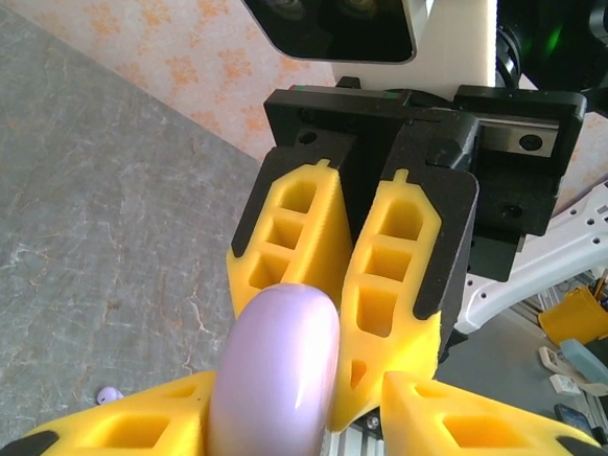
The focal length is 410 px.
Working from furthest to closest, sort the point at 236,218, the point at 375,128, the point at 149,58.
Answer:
the point at 149,58 → the point at 236,218 → the point at 375,128

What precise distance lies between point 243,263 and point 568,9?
173 mm

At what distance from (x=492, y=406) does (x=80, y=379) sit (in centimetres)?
37.0

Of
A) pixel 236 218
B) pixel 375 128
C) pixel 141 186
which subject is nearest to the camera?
pixel 375 128

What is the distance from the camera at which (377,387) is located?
0.10m

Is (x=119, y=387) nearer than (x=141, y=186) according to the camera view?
Yes

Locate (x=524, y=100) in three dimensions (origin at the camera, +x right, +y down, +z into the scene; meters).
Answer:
(0.063, -0.036, 0.118)

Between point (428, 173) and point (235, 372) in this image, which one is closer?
point (235, 372)

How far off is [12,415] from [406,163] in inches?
14.02

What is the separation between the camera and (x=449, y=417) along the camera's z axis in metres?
0.07

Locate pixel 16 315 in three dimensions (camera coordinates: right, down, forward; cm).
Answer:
(-25.1, 7.6, 35.1)

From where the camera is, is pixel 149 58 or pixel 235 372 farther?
pixel 149 58

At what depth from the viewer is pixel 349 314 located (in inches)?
4.10

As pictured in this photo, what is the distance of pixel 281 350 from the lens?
7.5 centimetres

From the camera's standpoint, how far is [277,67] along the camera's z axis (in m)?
0.65

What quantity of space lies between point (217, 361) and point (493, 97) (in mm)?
383

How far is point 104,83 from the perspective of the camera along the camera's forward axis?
60.8cm

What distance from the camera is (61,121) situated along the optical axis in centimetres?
51.6

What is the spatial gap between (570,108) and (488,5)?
1.40 inches

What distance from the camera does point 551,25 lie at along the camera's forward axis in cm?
18.3

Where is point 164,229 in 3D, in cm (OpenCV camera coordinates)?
(-16.9, 0.2, 49.7)

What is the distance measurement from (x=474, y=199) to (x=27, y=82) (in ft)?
2.01

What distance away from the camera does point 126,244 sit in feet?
1.50
